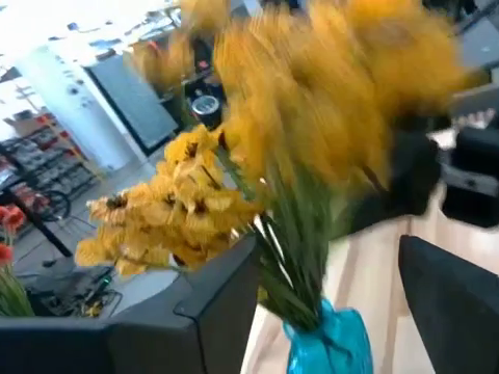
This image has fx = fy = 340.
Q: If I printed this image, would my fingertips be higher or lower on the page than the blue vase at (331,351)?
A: higher
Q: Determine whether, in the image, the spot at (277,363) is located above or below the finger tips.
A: below
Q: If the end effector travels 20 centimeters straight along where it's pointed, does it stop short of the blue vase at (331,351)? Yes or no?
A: no
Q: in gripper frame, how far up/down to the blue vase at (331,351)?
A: down 16.5 centimeters
